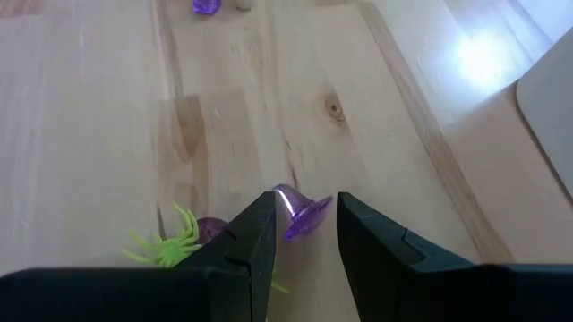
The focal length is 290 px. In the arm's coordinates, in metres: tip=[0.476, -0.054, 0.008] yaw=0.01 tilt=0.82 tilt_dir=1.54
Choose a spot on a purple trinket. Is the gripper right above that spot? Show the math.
Purple trinket: at (305, 214)
Where the gripper would land: (311, 213)
Error right in the image: about -0.003 m
Error up in the image: about 0.000 m
Image right, in the arm's axes = (cos(yaw), sin(yaw)) = (cos(0.01), sin(0.01)) = (1.000, 0.010)
Image up, in the arm's axes = (-sin(yaw), cos(yaw)) = (-0.010, 1.000)
Move = error right * image right + error up * image up = -0.003 * (1.000, 0.010) + 0.000 * (-0.010, 1.000) = (-0.003, 0.000) m
Target = tip + move = (0.476, -0.054) + (-0.003, 0.000) = (0.473, -0.054) m
Distance to move = sqrt((-0.003)^2 + 0.000^2) = 0.003 m
Lined up (within 0.02 m)? 0.003 < 0.02, so yes
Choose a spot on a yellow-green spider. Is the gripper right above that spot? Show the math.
Yellow-green spider: at (170, 244)
Where the gripper would land: (311, 213)
Error right in the image: about -0.052 m
Error up in the image: about -0.012 m
Image right, in the arm's axes = (cos(yaw), sin(yaw)) = (cos(0.01), sin(0.01)) = (1.000, 0.010)
Image up, in the arm's axes = (-sin(yaw), cos(yaw)) = (-0.010, 1.000)
Move = error right * image right + error up * image up = -0.052 * (1.000, 0.010) + (-0.012) * (-0.010, 1.000) = (-0.052, -0.013) m
Target = tip + move = (0.476, -0.054) + (-0.052, -0.013) = (0.424, -0.067) m
Distance to move = sqrt((-0.052)^2 + (-0.013)^2) = 0.054 m
Lined up (within 0.02 m)? 0.054 >= 0.02, so no
